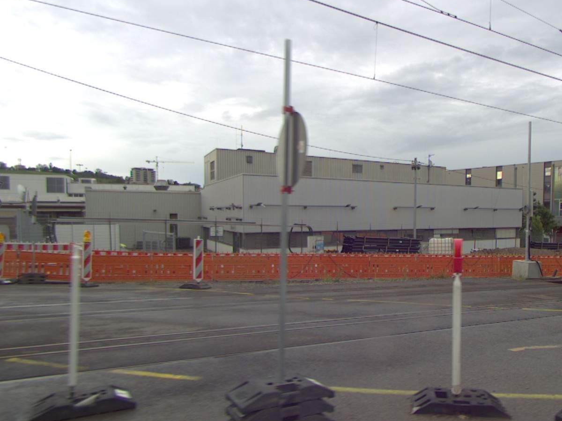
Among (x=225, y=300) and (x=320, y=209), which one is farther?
(x=320, y=209)

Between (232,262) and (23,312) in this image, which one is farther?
(232,262)

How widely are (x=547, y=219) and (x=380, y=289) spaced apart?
233ft

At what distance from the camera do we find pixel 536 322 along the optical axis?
7.57 m

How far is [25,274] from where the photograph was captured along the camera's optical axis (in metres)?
16.4

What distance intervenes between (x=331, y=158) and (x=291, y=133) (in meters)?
54.2

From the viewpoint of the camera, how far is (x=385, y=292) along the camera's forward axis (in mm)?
11253

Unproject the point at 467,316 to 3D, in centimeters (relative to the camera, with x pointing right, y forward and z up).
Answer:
(342, 805, -187)

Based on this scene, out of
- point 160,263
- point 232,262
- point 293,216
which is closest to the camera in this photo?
point 232,262

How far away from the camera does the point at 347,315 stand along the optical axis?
27.1 feet

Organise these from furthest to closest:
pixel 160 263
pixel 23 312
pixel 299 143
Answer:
pixel 160 263, pixel 23 312, pixel 299 143

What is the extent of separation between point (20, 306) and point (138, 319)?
281 centimetres

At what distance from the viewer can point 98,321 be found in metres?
7.70

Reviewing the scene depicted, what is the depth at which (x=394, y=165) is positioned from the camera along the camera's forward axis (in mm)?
61625

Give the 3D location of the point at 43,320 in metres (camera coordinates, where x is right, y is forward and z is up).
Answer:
(-3.67, 7.66, -1.66)

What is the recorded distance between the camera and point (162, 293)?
10858mm

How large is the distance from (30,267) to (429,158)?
5656 centimetres

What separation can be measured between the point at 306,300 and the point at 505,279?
8924 millimetres

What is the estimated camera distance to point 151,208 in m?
54.8

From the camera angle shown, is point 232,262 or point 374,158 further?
point 374,158

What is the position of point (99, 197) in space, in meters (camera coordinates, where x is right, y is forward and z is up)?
(-19.28, 52.76, 1.30)

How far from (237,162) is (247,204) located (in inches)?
597

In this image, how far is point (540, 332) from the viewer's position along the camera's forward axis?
6.79 meters
